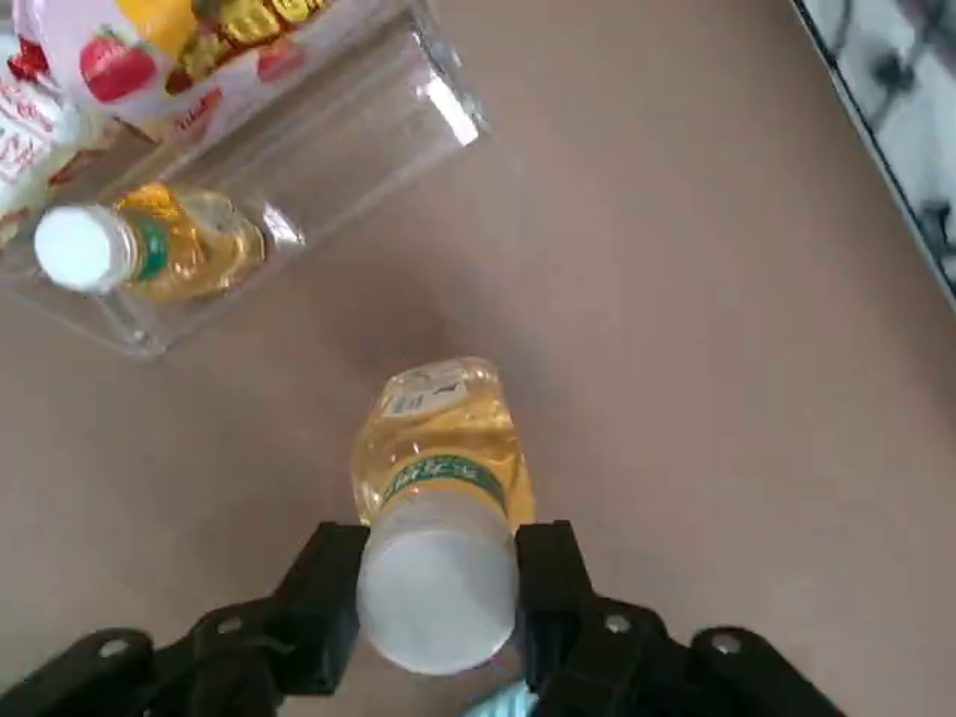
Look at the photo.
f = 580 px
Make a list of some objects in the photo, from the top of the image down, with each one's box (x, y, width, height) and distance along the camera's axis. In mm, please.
colorful candy bag: [13, 0, 395, 142]; 284 mm
clear plastic tray: [0, 4, 484, 353]; 417 mm

